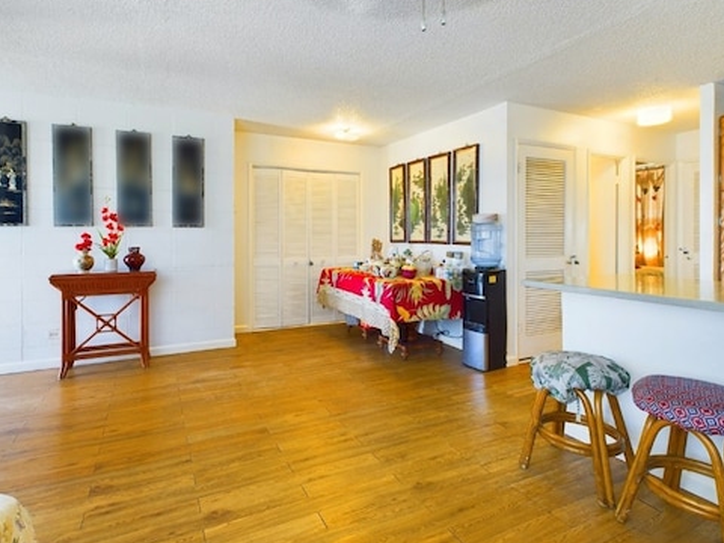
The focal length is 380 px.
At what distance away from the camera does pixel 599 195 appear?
5002 mm

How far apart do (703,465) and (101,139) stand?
488 cm

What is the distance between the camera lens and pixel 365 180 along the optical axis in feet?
18.6

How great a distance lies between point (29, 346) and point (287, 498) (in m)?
3.19

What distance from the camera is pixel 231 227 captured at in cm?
423

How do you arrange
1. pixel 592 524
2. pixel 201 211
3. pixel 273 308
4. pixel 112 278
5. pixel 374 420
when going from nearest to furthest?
pixel 592 524
pixel 374 420
pixel 112 278
pixel 201 211
pixel 273 308

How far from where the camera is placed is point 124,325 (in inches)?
147

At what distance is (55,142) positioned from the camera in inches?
132

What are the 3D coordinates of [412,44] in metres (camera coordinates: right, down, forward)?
(0.34, -1.59, 2.59)

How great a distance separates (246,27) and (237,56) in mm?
436

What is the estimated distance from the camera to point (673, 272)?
539 centimetres

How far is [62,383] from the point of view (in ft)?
10.3

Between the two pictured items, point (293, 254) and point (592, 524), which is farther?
point (293, 254)

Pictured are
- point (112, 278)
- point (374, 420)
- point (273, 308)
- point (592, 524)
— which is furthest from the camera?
point (273, 308)

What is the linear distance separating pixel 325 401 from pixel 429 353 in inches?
64.8

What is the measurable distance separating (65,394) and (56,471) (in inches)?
47.2

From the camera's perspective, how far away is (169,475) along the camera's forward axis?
2.01m

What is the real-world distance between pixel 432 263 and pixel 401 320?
46.0 inches

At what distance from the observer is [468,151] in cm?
429

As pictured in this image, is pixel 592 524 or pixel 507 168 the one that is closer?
pixel 592 524

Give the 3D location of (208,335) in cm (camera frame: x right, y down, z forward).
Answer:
(-173, 70, 418)

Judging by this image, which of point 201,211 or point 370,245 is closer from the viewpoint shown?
point 201,211

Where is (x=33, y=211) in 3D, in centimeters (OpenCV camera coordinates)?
(-316, -58, 334)
